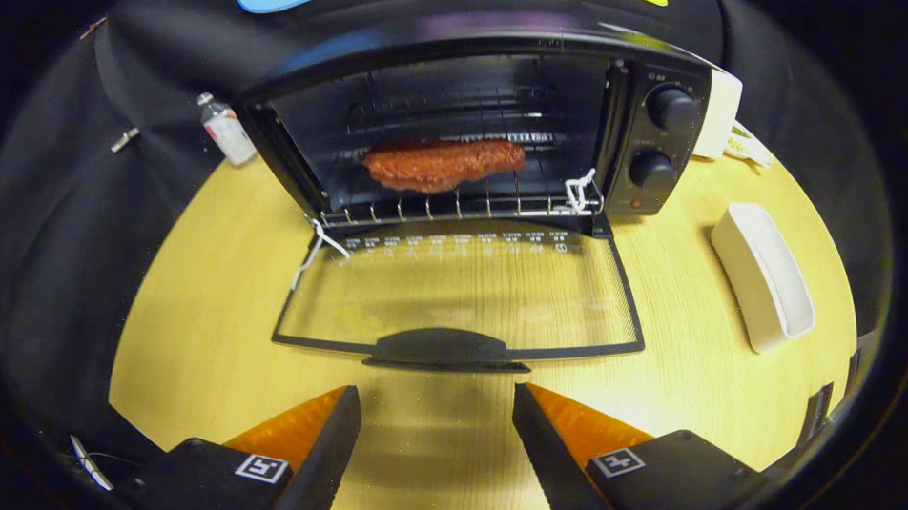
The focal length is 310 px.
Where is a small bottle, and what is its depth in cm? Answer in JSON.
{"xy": [227, 129], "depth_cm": 37.9}
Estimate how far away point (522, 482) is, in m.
0.157
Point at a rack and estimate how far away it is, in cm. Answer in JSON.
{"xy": [460, 207], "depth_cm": 25.5}
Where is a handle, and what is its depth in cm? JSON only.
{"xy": [445, 348], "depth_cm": 22.1}
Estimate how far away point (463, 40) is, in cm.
12.9
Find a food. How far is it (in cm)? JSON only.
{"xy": [443, 165], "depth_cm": 22.5}
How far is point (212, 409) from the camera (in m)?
0.225
